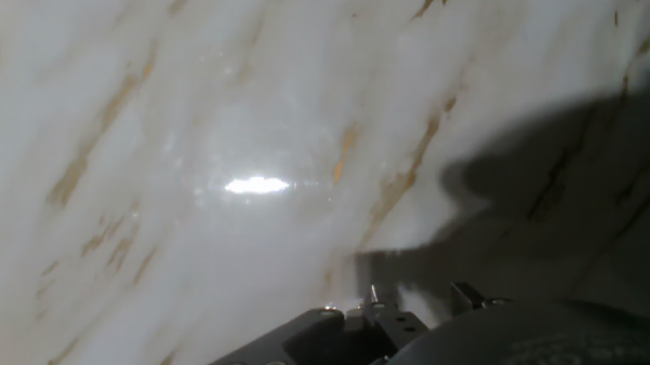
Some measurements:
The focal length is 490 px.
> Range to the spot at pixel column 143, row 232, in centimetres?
Somewhere near 33.7 cm.
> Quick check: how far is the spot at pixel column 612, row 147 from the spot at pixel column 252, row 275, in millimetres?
Close to 259 mm.
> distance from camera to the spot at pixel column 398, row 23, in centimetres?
33.0 cm, roughly.
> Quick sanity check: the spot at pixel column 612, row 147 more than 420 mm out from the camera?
no
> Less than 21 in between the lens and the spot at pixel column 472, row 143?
yes
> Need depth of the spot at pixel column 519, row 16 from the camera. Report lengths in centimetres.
It's about 32.7 cm away.
